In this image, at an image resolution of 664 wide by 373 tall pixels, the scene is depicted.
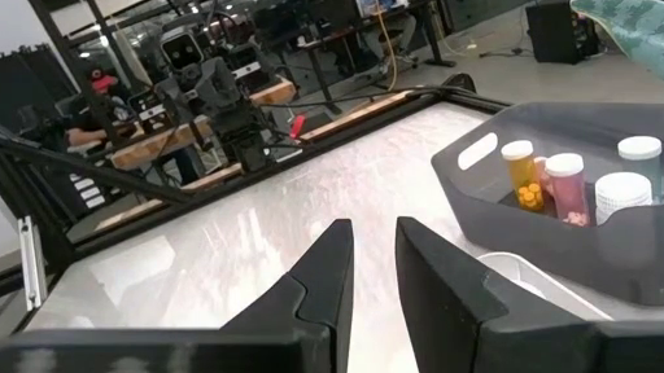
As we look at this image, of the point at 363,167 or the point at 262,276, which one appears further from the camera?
the point at 363,167

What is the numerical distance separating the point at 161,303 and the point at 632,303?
433 millimetres

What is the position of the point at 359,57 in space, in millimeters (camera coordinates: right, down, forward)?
(287, -1319, 4253)

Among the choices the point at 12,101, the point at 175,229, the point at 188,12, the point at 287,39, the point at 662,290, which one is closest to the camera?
the point at 662,290

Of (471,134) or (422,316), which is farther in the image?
(471,134)

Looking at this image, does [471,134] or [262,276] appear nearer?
[471,134]

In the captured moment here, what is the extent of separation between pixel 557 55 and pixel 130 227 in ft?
11.48

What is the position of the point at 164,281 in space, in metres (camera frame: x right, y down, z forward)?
(-0.203, 0.115, 0.518)

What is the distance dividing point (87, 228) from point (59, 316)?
1.075ft

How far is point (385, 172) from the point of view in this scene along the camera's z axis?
0.56 metres

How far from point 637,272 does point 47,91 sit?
3.43 metres

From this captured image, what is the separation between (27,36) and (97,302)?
10.597 ft

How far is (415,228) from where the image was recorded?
0.318 feet

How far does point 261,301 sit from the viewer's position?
66 millimetres

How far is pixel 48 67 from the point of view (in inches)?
111.67

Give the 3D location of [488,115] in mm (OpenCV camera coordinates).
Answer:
(234, -106, 620)

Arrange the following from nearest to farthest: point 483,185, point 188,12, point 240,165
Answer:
point 483,185, point 188,12, point 240,165

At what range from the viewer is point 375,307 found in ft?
1.12

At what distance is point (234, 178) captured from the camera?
2.577 ft

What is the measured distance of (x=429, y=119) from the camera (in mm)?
690

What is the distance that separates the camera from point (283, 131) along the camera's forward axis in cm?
77.7

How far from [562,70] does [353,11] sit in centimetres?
190.2

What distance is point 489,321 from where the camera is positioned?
0.06m
